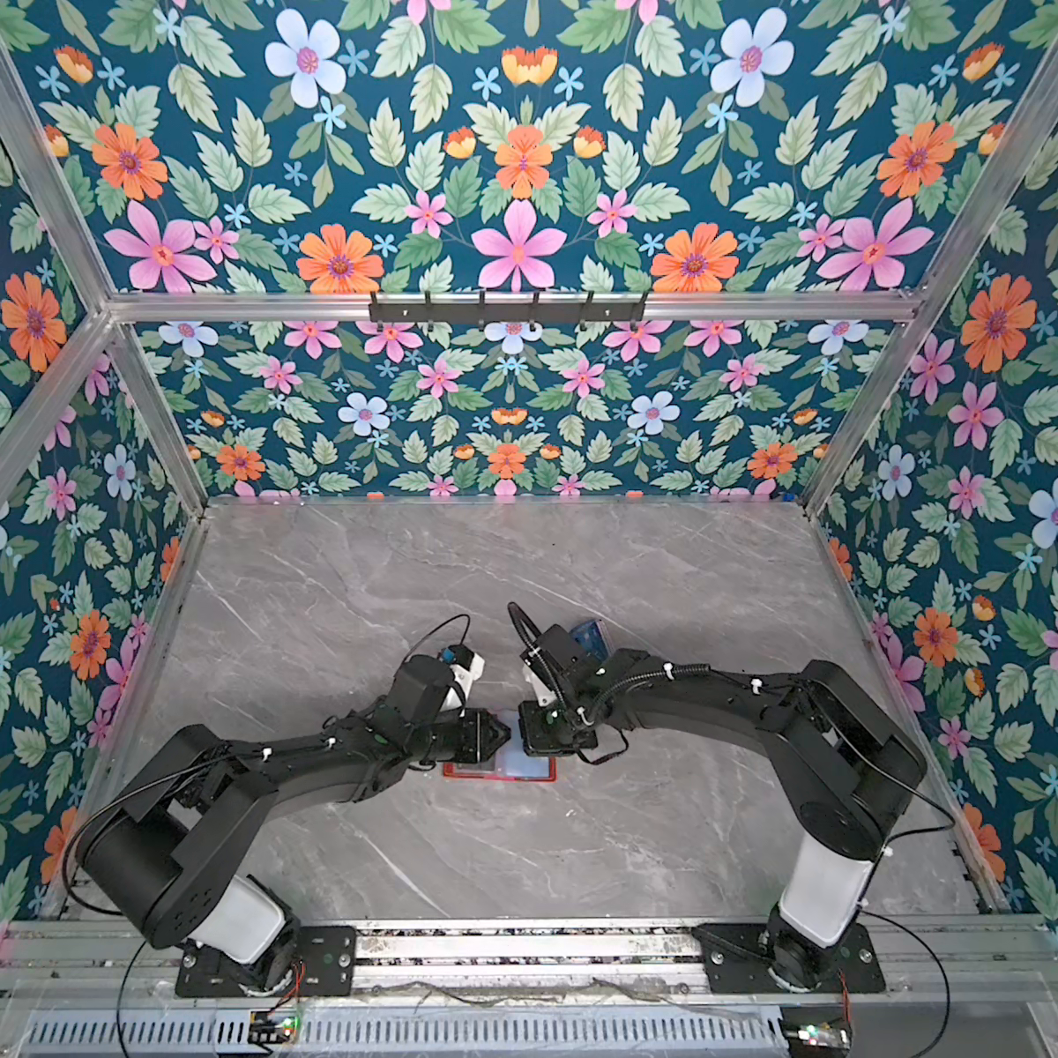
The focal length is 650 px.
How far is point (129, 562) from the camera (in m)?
1.063
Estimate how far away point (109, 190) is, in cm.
83.8
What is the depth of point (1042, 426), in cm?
77.1
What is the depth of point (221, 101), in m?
0.759
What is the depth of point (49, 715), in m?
0.875
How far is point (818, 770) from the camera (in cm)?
48.2
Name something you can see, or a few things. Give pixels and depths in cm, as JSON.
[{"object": "aluminium front rail", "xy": [31, 971], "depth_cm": 77.6}, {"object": "metal hook rail", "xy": [589, 313], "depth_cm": 93.2}]
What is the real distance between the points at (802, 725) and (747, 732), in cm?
5.3
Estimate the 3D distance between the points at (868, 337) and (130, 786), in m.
1.136
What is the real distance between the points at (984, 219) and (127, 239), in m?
1.130
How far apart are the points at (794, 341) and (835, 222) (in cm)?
18.5
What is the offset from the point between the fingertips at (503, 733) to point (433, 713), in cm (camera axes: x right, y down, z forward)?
-8.7, -6.4, -15.2
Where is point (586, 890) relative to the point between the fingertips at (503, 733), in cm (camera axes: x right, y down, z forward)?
10.1, 17.8, -7.3
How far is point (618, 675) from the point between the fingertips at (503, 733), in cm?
26.1
